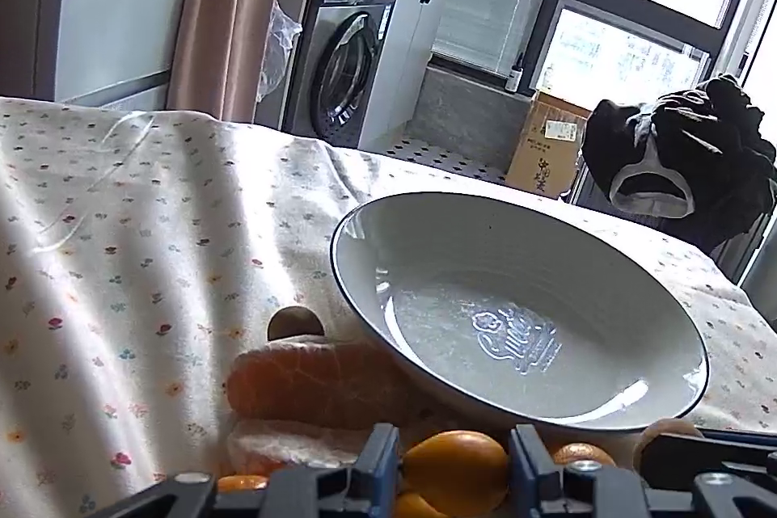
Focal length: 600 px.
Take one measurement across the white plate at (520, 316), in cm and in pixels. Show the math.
True size ≈ 19.5 cm
Edges: (338, 226), (691, 407)
Apparent size = √((691 - 338)² + (407 - 226)²) = 397 px
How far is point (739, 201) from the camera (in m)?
1.116
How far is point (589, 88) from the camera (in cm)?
270.3
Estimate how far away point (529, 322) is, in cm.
34.3
